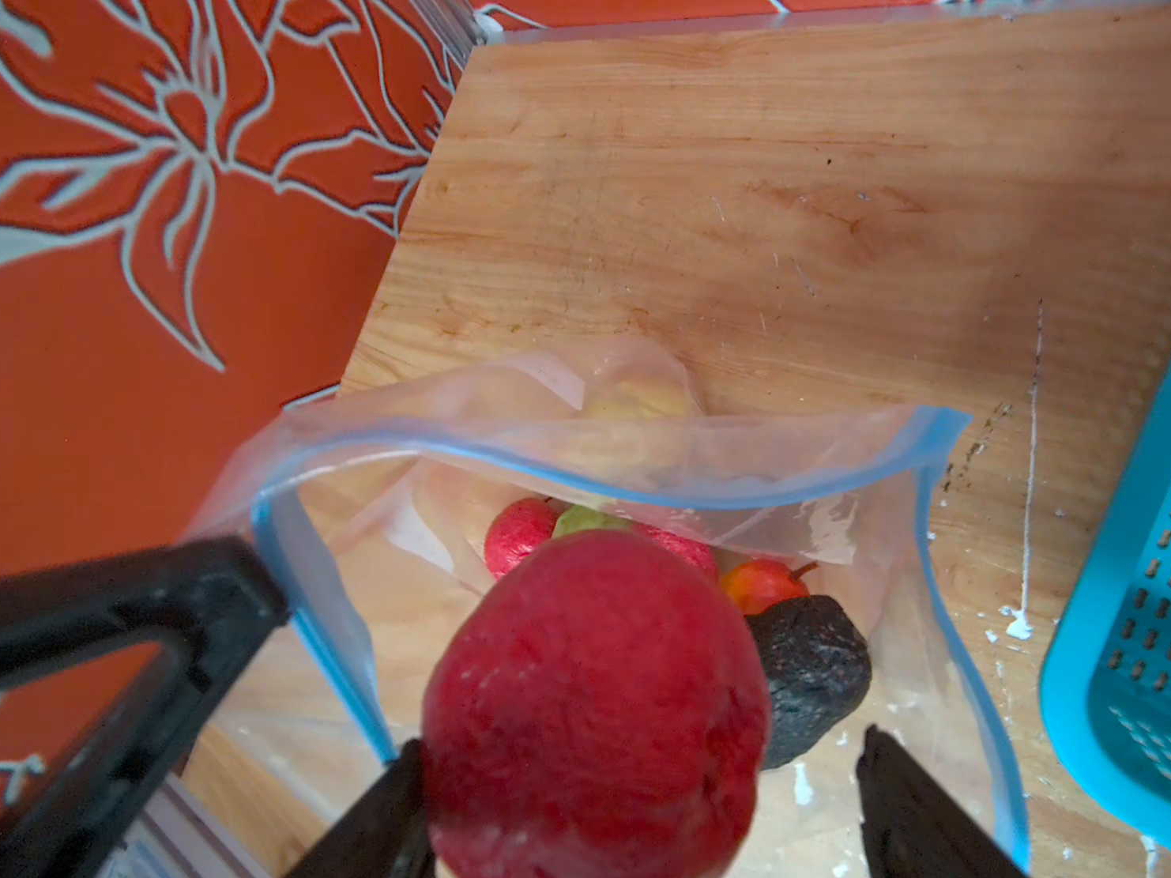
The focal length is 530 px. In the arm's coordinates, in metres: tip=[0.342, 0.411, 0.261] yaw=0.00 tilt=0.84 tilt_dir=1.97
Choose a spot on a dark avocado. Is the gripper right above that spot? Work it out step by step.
Dark avocado: pixel (811, 665)
Where the gripper would land: (646, 761)
Gap right in the image ≈ 0.016 m
Gap up in the image ≈ 0.010 m
Image right, in the arm's axes = (cos(yaw), sin(yaw)) = (cos(0.00), sin(0.00)) = (1.000, 0.000)
Image up, in the arm's axes = (-sin(yaw), cos(yaw)) = (0.000, 1.000)
Move = gap right × image right + gap up × image up = 0.016 × (1.000, 0.000) + 0.010 × (0.000, 1.000) = (0.016, 0.010) m
Target = tip + move = (0.342, 0.411) + (0.016, 0.010) = (0.358, 0.421) m
Length of the move = √(0.016² + 0.010²) = 0.019 m
Lined up (within 0.02 m)? 0.019 < 0.02, so yes
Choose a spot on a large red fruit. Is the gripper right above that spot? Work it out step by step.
Large red fruit: pixel (594, 732)
Where the gripper would land: (646, 761)
Gap right in the image ≈ -0.001 m
Gap up in the image ≈ 0.007 m
Image right, in the arm's axes = (cos(yaw), sin(yaw)) = (cos(0.00), sin(0.00)) = (1.000, 0.000)
Image up, in the arm's axes = (-sin(yaw), cos(yaw)) = (0.000, 1.000)
Move = gap right × image right + gap up × image up = -0.001 × (1.000, 0.000) + 0.007 × (0.000, 1.000) = (-0.001, 0.007) m
Target = tip + move = (0.342, 0.411) + (-0.001, 0.007) = (0.341, 0.418) m
Length of the move = √((-0.001)² + 0.007²) = 0.007 m
Lined up (within 0.02 m)? 0.007 < 0.02, so yes
